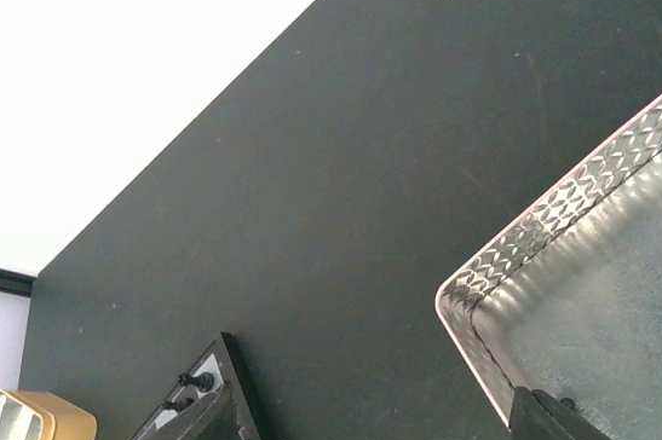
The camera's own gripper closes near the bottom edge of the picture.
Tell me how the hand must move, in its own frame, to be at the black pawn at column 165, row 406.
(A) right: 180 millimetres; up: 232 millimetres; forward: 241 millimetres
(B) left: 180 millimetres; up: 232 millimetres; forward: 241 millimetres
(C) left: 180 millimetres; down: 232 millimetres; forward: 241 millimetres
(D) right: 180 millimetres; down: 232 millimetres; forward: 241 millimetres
(C)
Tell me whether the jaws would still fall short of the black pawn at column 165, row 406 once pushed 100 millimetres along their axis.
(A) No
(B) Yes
(B)
